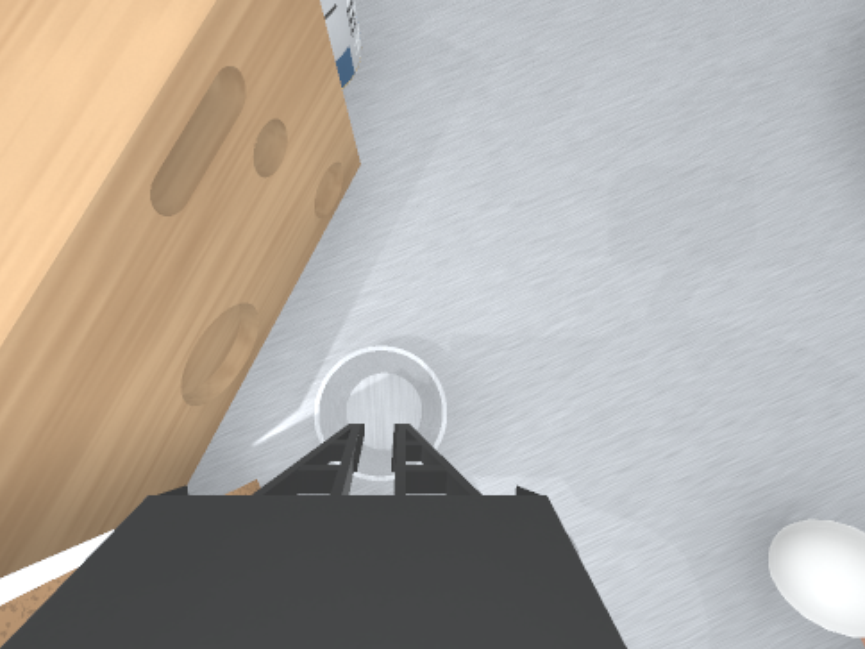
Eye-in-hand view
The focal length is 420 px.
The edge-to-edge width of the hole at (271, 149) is 1.9 centimeters.
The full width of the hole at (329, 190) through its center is 2.7 centimeters.
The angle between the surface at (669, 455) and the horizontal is 0 deg.
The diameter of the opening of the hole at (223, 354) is 4.8 centimeters.
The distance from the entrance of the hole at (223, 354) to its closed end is 0.9 centimeters.
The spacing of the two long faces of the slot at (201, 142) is 1.4 centimeters.
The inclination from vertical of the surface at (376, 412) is 90 deg.
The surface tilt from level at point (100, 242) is 90 deg.
